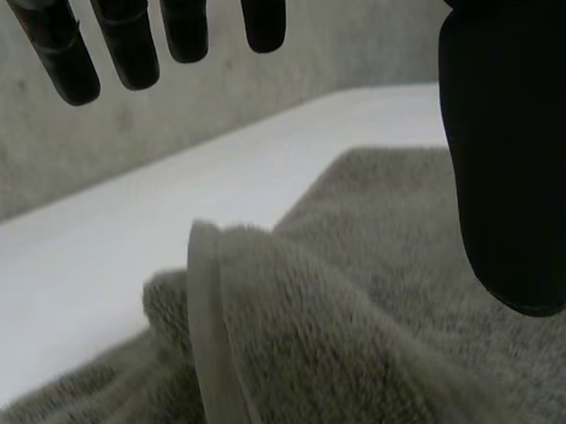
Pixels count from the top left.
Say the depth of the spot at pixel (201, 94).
About 75.1 cm.
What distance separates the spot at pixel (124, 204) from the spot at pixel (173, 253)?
About 16.5 cm, straight-line.
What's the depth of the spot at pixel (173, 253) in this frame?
About 44.7 cm from the camera.
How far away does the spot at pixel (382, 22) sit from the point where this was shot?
That's 100.4 cm.
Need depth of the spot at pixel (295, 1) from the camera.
About 84.3 cm.
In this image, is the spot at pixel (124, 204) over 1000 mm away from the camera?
No
